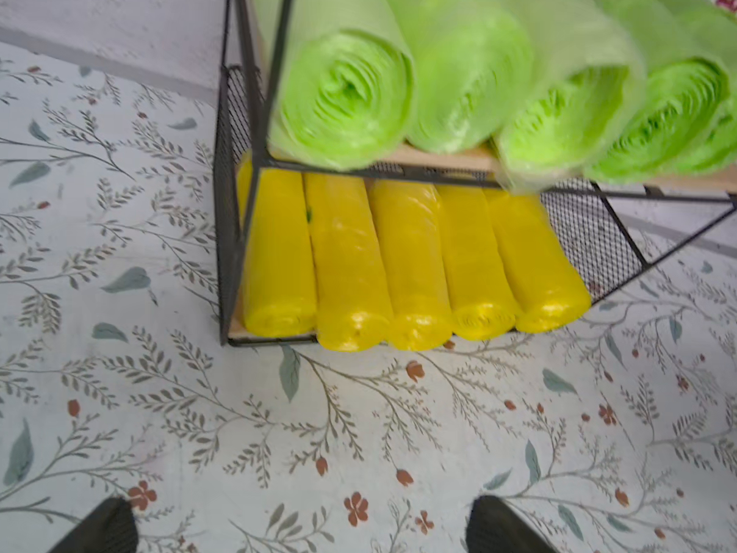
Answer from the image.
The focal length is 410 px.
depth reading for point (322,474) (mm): 250
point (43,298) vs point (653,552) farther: point (653,552)
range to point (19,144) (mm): 292
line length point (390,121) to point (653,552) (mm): 332
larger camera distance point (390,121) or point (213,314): point (213,314)
